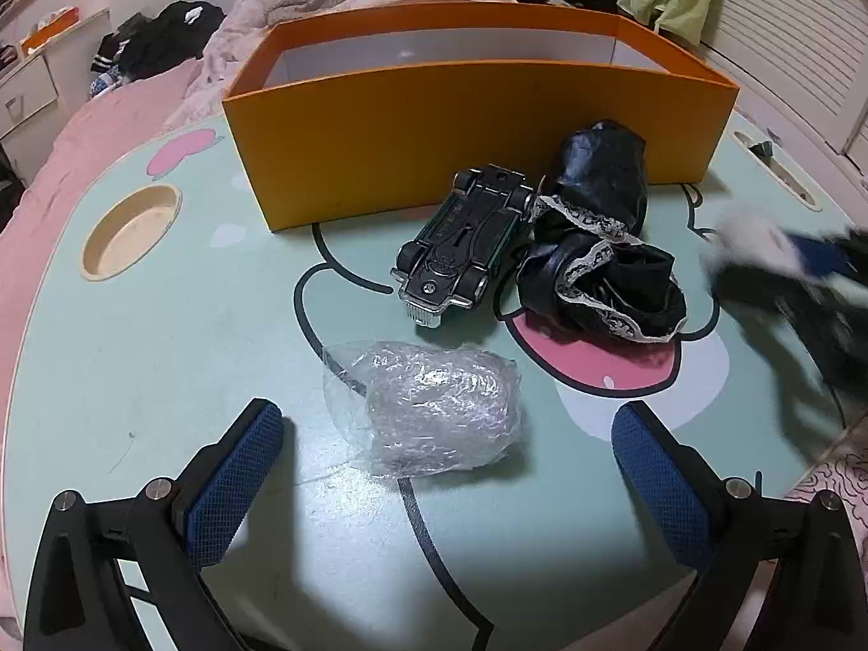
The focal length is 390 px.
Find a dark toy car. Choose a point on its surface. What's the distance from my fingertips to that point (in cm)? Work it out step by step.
Where the fingertips would meet: pixel (446, 396), depth ≈ 13.1 cm
Dark toy car: pixel (449, 264), depth ≈ 12.0 cm
Forward = object depth - fingertip depth = 12.0 - 13.1 = -1.1 cm
Right of the fingertips ≈ 0.1 cm
Down from the fingertips ≈ -4.4 cm
Total distance = sqrt(forward^2 + right^2 + down^2) = sqrt((-1.1)^2 + 0.1^2 + (-4.4)^2) = 4.5 cm
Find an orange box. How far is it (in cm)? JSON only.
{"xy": [354, 111], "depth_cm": 12.1}
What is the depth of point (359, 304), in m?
0.137
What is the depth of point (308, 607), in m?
0.076
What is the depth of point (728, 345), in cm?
12.5
